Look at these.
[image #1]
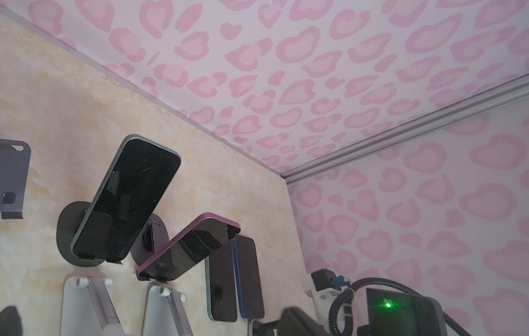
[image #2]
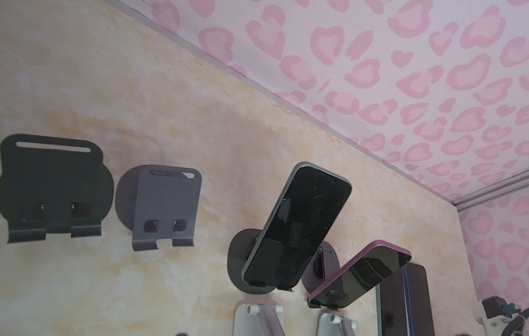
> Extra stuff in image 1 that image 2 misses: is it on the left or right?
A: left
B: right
B: right
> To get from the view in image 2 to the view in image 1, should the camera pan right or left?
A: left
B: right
B: right
